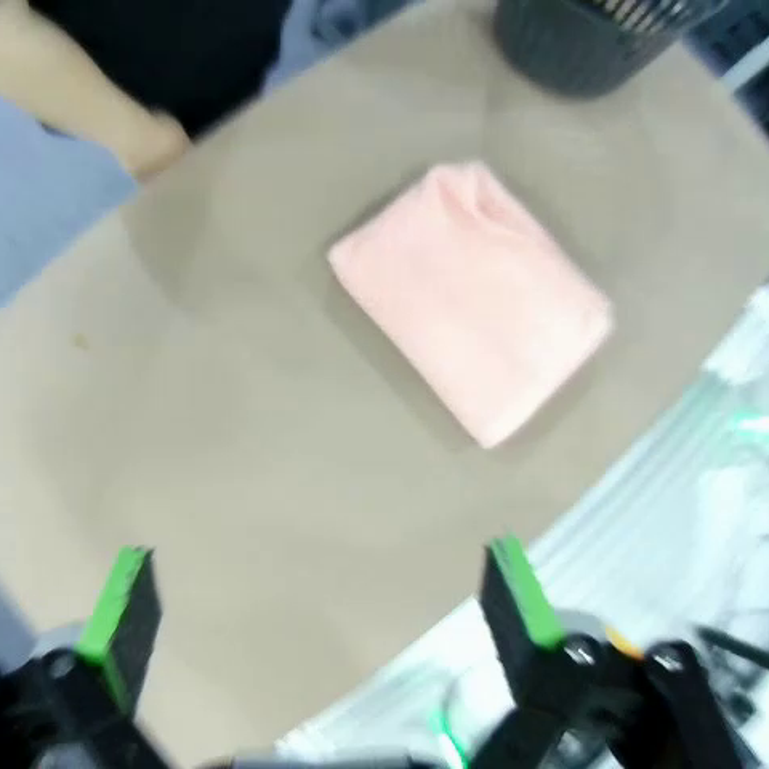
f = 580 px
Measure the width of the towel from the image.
About 0.254 m

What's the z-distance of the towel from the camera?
About 0.578 m

